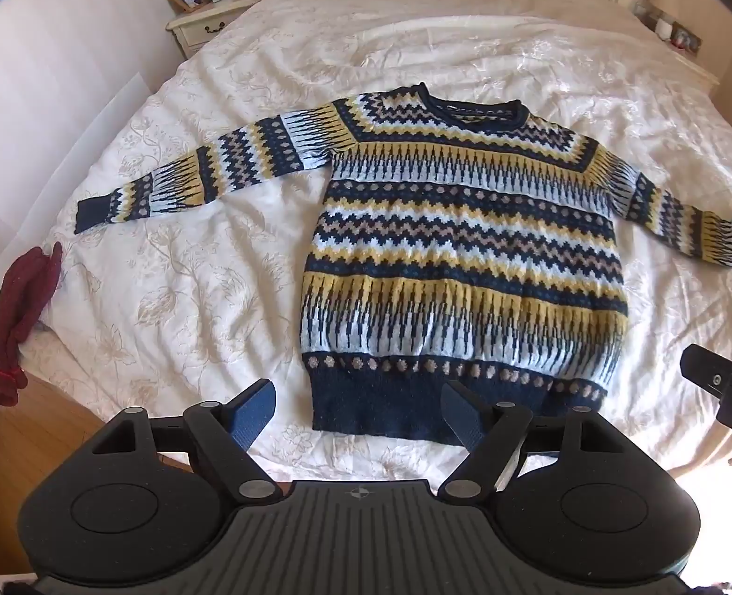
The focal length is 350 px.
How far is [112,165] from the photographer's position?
1.428 feet

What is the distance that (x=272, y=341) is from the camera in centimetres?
35.8

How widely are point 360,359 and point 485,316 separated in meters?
0.13

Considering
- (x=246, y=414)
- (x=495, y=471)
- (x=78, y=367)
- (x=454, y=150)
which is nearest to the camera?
(x=495, y=471)

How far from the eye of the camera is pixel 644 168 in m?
0.39

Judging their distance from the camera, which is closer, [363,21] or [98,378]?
[98,378]

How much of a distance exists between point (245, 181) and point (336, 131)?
5.66 inches

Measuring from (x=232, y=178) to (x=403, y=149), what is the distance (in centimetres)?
23.3

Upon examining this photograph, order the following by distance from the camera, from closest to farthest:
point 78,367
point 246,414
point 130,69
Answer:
point 246,414, point 78,367, point 130,69

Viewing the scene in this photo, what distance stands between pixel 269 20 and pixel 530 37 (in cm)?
56.9

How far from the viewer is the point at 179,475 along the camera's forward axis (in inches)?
2.33

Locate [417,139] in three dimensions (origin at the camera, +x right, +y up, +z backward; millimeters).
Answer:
(69, 214, -435)

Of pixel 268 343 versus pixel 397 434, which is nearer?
pixel 397 434

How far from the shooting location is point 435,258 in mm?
362

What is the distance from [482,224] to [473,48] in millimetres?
401

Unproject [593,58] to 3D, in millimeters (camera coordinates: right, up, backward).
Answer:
(484, 516, -489)

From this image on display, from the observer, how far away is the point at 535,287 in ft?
1.12

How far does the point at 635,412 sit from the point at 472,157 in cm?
37.1

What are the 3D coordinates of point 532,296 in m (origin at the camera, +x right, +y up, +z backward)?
(0.176, 0.002, -0.339)

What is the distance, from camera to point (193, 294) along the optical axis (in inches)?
14.82

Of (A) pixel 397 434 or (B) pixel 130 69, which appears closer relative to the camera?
(A) pixel 397 434

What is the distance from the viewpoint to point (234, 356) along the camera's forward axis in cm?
35.6

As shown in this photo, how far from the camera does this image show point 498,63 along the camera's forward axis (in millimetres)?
477
